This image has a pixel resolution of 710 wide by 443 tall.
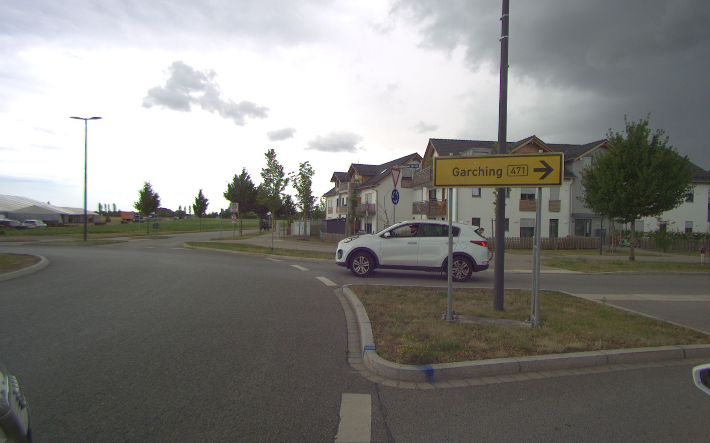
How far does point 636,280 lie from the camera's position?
34.6 ft

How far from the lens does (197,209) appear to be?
180 feet

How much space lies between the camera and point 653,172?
16.8 metres

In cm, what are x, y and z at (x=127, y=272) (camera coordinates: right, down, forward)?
(-589, 120, 932)

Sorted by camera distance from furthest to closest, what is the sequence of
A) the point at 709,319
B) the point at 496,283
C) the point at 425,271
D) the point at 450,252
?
the point at 425,271 > the point at 450,252 > the point at 496,283 > the point at 709,319

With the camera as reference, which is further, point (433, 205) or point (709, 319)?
point (433, 205)

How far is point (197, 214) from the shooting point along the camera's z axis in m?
55.5

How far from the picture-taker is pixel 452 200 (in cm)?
3212

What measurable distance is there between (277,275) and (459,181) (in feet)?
18.8

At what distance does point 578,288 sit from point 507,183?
5307 millimetres

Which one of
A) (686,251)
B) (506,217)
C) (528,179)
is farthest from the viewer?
(506,217)

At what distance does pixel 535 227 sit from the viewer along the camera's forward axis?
33.1 metres

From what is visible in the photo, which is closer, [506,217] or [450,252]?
[450,252]

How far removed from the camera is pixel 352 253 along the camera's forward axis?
1024cm

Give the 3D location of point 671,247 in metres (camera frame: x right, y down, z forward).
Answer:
(24.35, 1.77, 28.26)

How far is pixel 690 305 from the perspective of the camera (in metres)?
6.97

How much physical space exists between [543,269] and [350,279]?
7.52 metres

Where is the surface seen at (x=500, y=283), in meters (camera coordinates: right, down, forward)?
(3.72, 1.47, 9.45)

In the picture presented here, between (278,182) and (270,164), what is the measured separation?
1.29 metres

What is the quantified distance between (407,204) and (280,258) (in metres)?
32.7

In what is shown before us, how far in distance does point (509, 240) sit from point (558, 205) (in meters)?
8.52

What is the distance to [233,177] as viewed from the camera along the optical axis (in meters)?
36.5

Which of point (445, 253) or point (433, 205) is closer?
point (445, 253)
